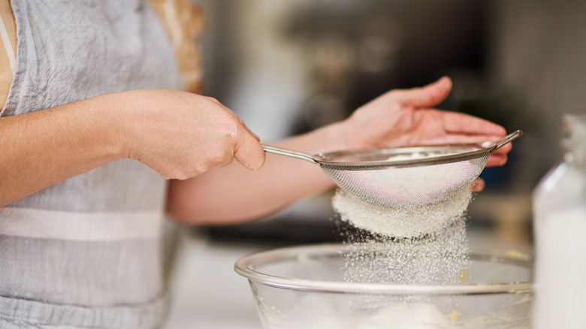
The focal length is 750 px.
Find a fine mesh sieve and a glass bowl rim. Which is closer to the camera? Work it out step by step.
Fine mesh sieve: at (405, 170), depth ≈ 72.5 cm
Glass bowl rim: at (374, 288), depth ≈ 61.7 cm
Depths: 61.7 < 72.5
Closer: glass bowl rim
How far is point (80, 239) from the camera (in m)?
0.781
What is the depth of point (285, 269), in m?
0.787
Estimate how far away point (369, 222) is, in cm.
75.6
